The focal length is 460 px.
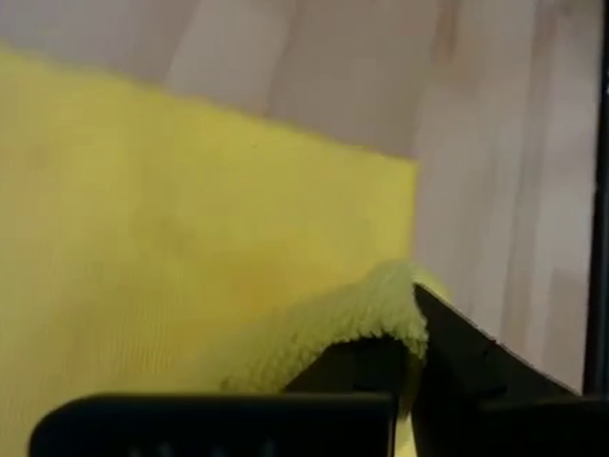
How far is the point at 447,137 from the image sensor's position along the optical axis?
0.961 feet

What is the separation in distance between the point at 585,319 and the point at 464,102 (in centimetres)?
19.1

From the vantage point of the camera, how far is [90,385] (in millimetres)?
189

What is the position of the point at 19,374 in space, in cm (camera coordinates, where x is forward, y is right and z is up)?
(18.1, -10.5, -5.4)

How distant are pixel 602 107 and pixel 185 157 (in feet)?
1.213

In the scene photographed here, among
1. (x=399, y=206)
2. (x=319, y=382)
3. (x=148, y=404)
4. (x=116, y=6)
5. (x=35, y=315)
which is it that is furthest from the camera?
(x=399, y=206)

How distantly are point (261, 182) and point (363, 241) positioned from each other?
64 millimetres

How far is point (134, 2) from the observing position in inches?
8.73

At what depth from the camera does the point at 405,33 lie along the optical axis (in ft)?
0.960

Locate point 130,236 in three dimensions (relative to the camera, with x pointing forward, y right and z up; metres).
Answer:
(0.204, -0.074, -0.003)

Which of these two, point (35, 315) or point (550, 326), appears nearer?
point (35, 315)

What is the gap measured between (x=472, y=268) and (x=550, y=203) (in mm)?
101

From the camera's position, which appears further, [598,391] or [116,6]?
[598,391]

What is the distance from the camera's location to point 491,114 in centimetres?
31.5

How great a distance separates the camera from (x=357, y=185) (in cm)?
25.5

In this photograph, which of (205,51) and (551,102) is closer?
(205,51)

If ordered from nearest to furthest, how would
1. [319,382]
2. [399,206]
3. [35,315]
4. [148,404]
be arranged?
[148,404]
[319,382]
[35,315]
[399,206]

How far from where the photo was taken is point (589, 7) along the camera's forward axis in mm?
398

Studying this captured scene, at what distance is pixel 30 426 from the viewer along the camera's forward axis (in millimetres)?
180

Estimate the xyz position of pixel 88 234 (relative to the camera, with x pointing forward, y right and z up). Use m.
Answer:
(0.198, -0.088, -0.003)

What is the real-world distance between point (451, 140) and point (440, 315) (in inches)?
9.36

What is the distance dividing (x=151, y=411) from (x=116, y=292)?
0.176 m

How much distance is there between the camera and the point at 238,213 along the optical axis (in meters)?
0.226
